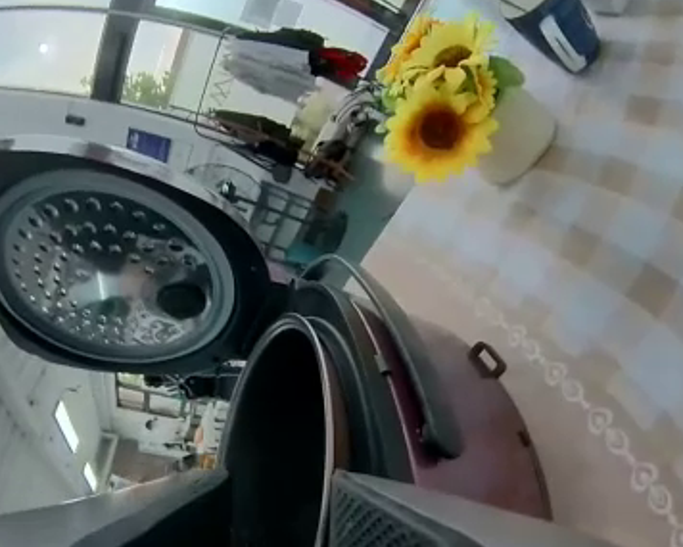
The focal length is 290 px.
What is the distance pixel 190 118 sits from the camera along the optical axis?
2.555 m

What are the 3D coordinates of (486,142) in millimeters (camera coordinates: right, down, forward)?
(120, -109, 232)

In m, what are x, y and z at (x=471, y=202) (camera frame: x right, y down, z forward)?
(0.154, -0.087, 0.348)

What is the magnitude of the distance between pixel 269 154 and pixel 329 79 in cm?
89.7

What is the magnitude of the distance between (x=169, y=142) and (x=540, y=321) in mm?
3188

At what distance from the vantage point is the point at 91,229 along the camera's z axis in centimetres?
16.9

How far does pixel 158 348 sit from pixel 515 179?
0.421m

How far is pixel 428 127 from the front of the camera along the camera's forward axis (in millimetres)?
255

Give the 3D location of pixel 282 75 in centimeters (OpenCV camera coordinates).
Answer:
(-41.9, -167.0, 225.6)

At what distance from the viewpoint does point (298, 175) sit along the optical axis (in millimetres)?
2918

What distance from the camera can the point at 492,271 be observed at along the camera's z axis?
11.40 inches

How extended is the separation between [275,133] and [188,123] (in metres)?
0.916

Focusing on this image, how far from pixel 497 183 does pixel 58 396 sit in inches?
181.06

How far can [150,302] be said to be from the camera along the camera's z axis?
0.232 meters

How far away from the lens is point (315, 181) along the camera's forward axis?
2.984m

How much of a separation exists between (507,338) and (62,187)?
1.193ft

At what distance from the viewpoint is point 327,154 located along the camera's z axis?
2687 millimetres

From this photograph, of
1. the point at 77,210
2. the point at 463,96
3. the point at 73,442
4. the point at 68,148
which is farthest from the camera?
the point at 73,442

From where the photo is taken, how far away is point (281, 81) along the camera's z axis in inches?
91.55

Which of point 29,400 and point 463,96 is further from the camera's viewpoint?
point 29,400

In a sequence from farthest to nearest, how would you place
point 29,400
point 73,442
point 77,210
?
point 73,442, point 29,400, point 77,210

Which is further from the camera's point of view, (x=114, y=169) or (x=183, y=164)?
(x=183, y=164)
